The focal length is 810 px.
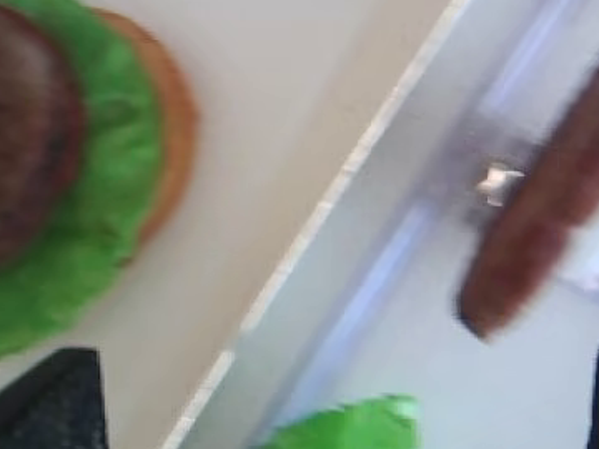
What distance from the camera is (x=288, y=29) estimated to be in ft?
0.89

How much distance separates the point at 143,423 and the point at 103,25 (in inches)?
5.04

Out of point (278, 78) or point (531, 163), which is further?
point (278, 78)

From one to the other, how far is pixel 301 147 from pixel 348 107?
20 mm

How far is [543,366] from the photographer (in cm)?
25.5

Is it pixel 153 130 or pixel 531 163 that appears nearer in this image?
pixel 531 163

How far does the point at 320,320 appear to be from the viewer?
26.5 centimetres

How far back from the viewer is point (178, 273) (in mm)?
271

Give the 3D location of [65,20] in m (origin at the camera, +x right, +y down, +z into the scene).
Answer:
(-0.072, -0.063, 0.259)

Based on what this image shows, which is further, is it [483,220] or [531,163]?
[483,220]

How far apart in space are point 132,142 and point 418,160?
9.1 cm

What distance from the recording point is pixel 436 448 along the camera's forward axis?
259 mm

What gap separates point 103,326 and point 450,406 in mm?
117

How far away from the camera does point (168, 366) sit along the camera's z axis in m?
0.27

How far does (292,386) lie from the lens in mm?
265

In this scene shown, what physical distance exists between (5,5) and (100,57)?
31mm

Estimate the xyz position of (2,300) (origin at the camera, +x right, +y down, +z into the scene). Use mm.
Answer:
(-90, 23, 254)

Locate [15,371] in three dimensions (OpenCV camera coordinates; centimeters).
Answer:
(-9.4, 4.9, 27.7)

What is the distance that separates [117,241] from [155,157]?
0.094ft

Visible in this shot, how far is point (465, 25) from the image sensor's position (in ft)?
0.86

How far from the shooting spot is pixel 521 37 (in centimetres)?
26.1
